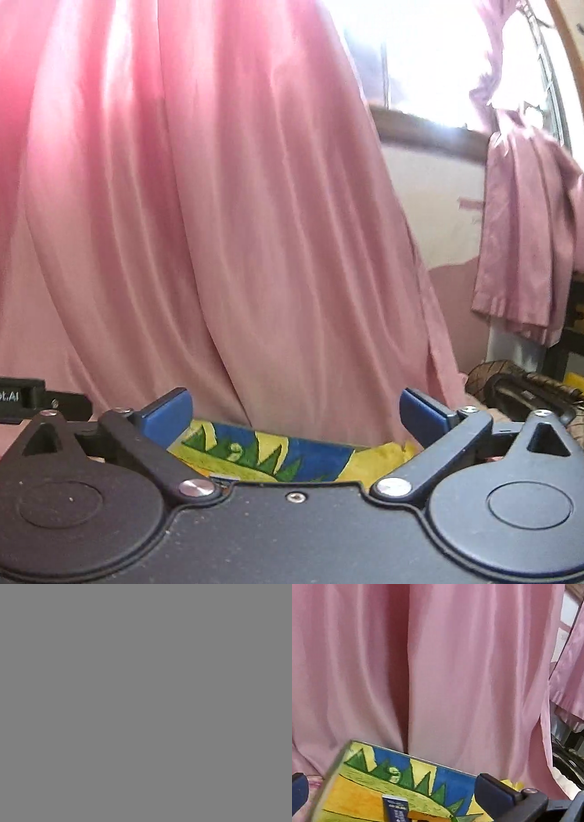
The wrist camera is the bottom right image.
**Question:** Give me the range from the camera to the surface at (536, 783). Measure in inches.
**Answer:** 20.5

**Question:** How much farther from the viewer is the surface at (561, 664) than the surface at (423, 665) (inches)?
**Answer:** 13.5

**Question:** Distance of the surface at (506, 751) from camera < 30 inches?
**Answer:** Yes.

